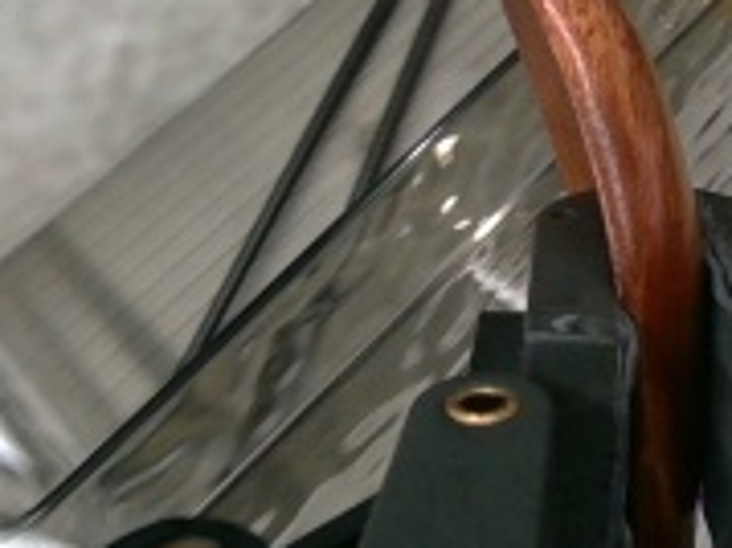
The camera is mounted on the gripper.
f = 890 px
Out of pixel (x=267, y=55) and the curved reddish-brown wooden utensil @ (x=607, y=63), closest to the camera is the curved reddish-brown wooden utensil @ (x=607, y=63).
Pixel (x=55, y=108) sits 32 cm from the camera.
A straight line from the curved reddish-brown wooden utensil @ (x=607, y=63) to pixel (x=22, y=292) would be 28 cm long.
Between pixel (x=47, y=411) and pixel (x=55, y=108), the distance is 10 cm.
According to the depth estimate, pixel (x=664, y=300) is 8 cm from the camera.
